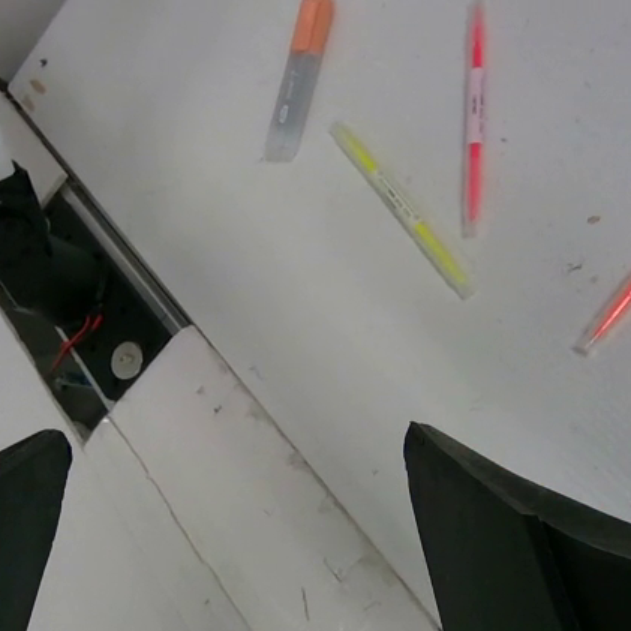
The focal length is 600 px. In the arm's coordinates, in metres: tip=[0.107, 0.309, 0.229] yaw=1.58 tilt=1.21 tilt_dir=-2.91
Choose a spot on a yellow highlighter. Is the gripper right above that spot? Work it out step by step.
Yellow highlighter: pixel (438, 254)
Where the gripper would land: (439, 486)
Error right in the image ≈ 0.012 m
Error up in the image ≈ 0.133 m
Image right, in the arm's axes = (cos(yaw), sin(yaw)) = (cos(1.58), sin(1.58)) = (-0.009, 1.000)
Image up, in the arm's axes = (-sin(yaw), cos(yaw)) = (-1.000, -0.009)
Move = error right * image right + error up * image up = 0.012 * (-0.009, 1.000) + 0.133 * (-1.000, -0.009) = (-0.133, 0.011) m
Target = tip + move = (0.107, 0.309) + (-0.133, 0.011) = (-0.026, 0.320) m
Length of the move = sqrt((-0.133)^2 + 0.011^2) = 0.133 m
Lined up (within 0.02 m)? 0.133 >= 0.02, so no
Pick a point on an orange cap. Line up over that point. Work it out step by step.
Orange cap: pixel (311, 41)
Where the gripper would land: (439, 486)
Error right in the image ≈ -0.051 m
Error up in the image ≈ 0.299 m
Image right, in the arm's axes = (cos(yaw), sin(yaw)) = (cos(1.58), sin(1.58)) = (-0.009, 1.000)
Image up, in the arm's axes = (-sin(yaw), cos(yaw)) = (-1.000, -0.009)
Move = error right * image right + error up * image up = -0.051 * (-0.009, 1.000) + 0.299 * (-1.000, -0.009) = (-0.299, -0.054) m
Target = tip + move = (0.107, 0.309) + (-0.299, -0.054) = (-0.192, 0.255) m
Length of the move = sqrt((-0.299)^2 + (-0.054)^2) = 0.304 m
Lined up to begin with (within 0.02 m)? 0.304 >= 0.02, so no
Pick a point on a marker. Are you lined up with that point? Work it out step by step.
Marker: pixel (299, 81)
Where the gripper would land: (439, 486)
Error right in the image ≈ -0.064 m
Error up in the image ≈ 0.276 m
Image right, in the arm's axes = (cos(yaw), sin(yaw)) = (cos(1.58), sin(1.58)) = (-0.009, 1.000)
Image up, in the arm's axes = (-sin(yaw), cos(yaw)) = (-1.000, -0.009)
Move = error right * image right + error up * image up = -0.064 * (-0.009, 1.000) + 0.276 * (-1.000, -0.009) = (-0.275, -0.066) m
Target = tip + move = (0.107, 0.309) + (-0.275, -0.066) = (-0.168, 0.243) m
Length of the move = sqrt((-0.275)^2 + (-0.066)^2) = 0.283 m
Lined up (within 0.02 m)? 0.283 >= 0.02, so no
